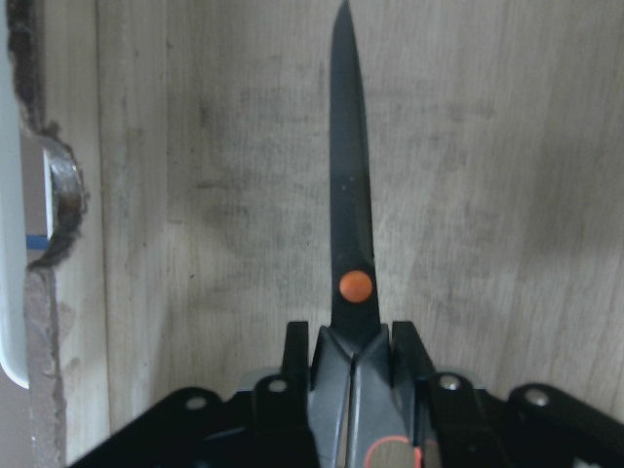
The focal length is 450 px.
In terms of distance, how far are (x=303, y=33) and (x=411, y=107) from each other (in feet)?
0.173

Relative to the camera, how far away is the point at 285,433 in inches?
3.53

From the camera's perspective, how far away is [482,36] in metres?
0.182

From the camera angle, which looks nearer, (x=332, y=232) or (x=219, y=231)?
(x=332, y=232)

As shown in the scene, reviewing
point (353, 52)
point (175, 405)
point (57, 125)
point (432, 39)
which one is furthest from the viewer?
point (432, 39)

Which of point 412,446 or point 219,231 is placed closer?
point 412,446

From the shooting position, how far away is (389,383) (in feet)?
0.459

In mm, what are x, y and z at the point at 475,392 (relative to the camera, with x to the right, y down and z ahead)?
(37, 37, 105)

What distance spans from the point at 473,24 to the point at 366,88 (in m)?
0.050

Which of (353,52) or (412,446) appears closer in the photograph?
(412,446)

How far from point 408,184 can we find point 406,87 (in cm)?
3.9

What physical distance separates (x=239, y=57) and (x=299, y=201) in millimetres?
63

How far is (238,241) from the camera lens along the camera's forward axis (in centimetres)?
19.5

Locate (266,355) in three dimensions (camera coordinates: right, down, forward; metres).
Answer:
(-0.023, 0.057, 0.209)

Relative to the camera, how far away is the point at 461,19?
180 mm

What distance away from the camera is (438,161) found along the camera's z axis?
18.9 cm

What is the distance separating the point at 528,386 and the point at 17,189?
18.2 centimetres

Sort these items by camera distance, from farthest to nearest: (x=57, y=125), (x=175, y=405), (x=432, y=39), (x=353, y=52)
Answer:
(x=432, y=39) > (x=353, y=52) > (x=57, y=125) > (x=175, y=405)

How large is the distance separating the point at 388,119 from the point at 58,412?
0.157 m

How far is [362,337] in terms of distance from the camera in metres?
0.138

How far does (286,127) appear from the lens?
0.611ft

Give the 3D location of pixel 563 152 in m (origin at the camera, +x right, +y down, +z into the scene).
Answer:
(0.103, -0.034, 0.188)

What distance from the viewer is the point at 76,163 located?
141mm
